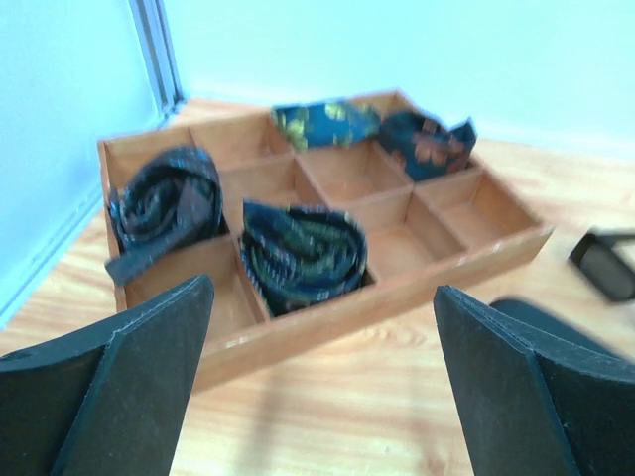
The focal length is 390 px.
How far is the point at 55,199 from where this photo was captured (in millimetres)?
401

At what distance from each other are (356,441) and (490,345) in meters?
0.184

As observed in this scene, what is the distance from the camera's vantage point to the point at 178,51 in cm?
52.4

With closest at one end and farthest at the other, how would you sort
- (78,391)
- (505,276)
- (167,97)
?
(78,391)
(505,276)
(167,97)

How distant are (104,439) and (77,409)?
0.044 feet

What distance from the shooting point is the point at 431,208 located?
1.109 feet

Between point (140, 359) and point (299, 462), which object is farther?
point (299, 462)

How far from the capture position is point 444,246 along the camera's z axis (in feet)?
1.101

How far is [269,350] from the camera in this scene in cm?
26.5

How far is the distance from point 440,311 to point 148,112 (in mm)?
529

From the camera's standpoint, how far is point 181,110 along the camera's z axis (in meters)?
0.529

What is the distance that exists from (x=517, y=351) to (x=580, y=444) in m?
0.023

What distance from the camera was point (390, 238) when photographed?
370 mm

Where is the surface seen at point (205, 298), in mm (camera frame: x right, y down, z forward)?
(-43, 21, 143)

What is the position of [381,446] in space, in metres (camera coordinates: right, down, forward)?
(0.038, 0.133, 0.249)

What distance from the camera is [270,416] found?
0.258 m

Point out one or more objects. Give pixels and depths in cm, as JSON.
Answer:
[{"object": "tray", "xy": [377, 302], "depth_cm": 28.5}]

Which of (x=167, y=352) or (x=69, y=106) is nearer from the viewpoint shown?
(x=167, y=352)
